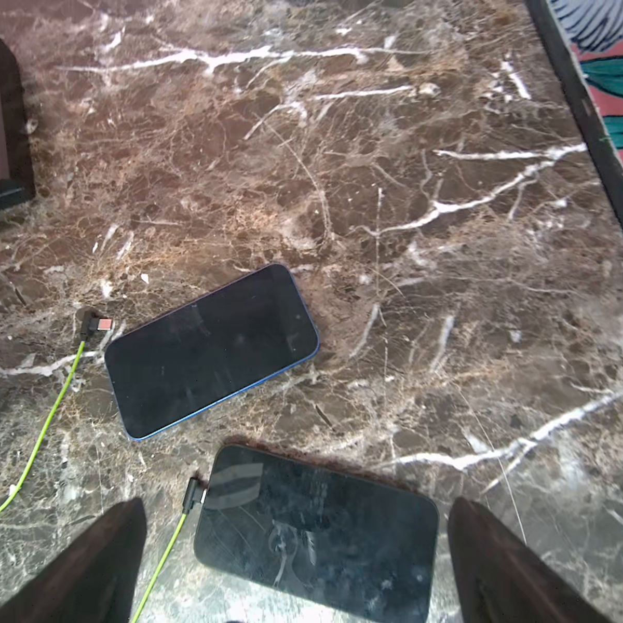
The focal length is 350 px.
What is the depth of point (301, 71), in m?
0.306
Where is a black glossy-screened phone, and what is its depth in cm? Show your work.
Location: (323, 535)
Edge pixels: (203, 505), (432, 567)
Size in the image = sqrt((432 - 203)^2 + (567 - 505)^2) = 237 px
Physical size ≈ 14.8 cm
Distance = focal length * physical size / size in the image = 350 * 14.8 / 237 = 21.9 cm
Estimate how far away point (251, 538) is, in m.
0.222
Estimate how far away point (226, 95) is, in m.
0.304
